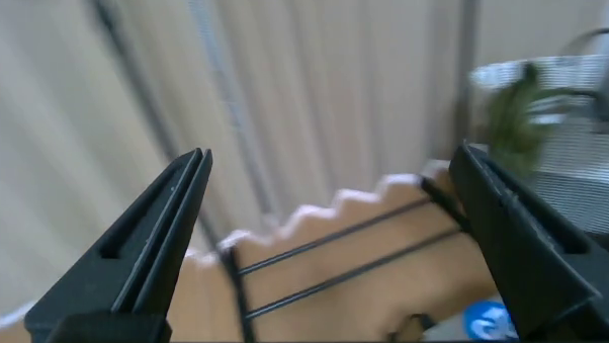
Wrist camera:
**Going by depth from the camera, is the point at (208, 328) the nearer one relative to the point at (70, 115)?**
nope

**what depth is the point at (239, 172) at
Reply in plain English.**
Maybe 41.8 inches.

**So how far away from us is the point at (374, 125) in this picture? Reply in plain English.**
Approximately 45.2 inches.

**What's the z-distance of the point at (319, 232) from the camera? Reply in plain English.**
Somewhere near 47.3 inches.

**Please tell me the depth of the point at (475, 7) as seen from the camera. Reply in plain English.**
The point at (475, 7) sits about 39.0 inches away.

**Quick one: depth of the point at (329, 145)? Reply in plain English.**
Its depth is about 45.3 inches.

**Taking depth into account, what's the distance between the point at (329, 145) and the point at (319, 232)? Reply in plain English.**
Best guess: 12.5 inches.

